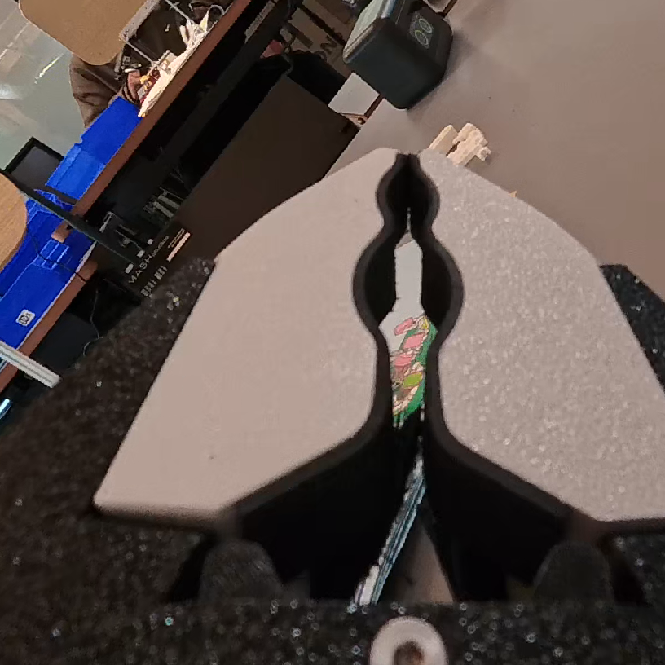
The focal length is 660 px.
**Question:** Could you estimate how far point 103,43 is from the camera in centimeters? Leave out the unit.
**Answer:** 156.8

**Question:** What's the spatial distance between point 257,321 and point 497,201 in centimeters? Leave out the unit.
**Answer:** 4.5

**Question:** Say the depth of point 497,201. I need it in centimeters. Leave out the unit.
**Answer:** 10.5

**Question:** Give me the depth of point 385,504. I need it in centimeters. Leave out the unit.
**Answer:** 21.0

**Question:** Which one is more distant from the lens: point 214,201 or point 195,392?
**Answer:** point 214,201

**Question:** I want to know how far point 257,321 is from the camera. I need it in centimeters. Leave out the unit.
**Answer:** 8.8

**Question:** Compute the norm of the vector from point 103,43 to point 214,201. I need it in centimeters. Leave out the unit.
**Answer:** 119.1

